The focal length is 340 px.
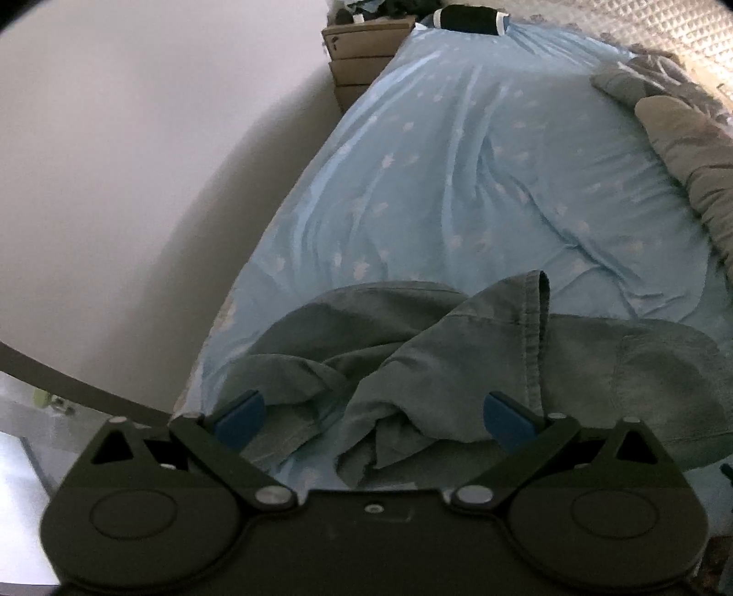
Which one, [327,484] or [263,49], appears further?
[263,49]

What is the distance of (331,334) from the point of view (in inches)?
17.03

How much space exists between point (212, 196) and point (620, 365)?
113.4cm

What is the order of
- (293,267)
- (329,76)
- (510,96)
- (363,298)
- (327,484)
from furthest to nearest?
(329,76)
(510,96)
(293,267)
(363,298)
(327,484)

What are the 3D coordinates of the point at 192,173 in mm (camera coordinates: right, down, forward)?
(-534, -429, 860)

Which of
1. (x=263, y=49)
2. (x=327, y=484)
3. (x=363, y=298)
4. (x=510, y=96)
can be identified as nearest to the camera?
(x=327, y=484)

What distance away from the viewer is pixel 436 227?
542 millimetres

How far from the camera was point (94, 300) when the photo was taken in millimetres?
667

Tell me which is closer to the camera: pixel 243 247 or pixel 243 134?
pixel 243 134

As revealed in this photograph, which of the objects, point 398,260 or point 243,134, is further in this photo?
point 243,134

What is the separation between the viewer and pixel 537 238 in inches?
19.57

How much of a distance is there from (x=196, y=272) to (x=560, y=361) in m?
1.038

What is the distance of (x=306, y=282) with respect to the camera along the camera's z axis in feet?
1.798

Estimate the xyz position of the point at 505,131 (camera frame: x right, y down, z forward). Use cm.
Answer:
(29.7, -40.1, 62.1)

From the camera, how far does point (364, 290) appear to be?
1.551 ft

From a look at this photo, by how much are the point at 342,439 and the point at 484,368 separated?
19.0cm

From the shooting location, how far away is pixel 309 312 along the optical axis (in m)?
0.439

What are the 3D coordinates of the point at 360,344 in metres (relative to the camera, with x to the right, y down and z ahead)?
(-0.012, 0.036, 0.436)

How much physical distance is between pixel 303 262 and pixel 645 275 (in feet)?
1.932

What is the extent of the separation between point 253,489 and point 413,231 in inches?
20.70

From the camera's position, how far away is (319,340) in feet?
1.419

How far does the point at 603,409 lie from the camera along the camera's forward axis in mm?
338
